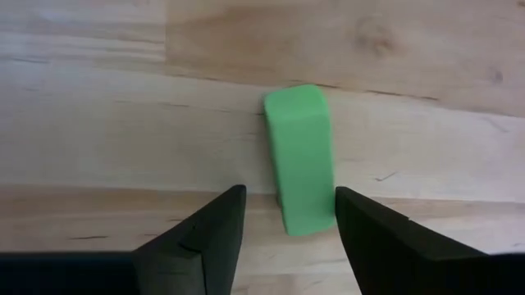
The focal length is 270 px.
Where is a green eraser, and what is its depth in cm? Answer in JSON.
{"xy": [296, 106], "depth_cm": 8.7}
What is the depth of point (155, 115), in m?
0.095
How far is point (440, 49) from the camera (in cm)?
9.6
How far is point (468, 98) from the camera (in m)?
0.107
